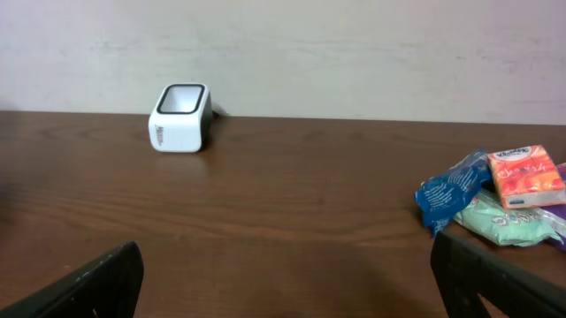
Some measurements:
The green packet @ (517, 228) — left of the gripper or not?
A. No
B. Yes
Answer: A
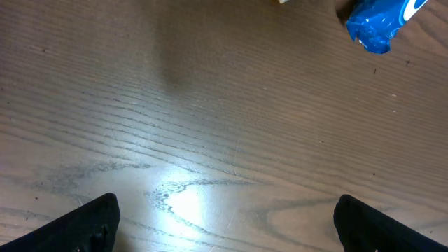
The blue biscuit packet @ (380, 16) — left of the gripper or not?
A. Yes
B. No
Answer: B
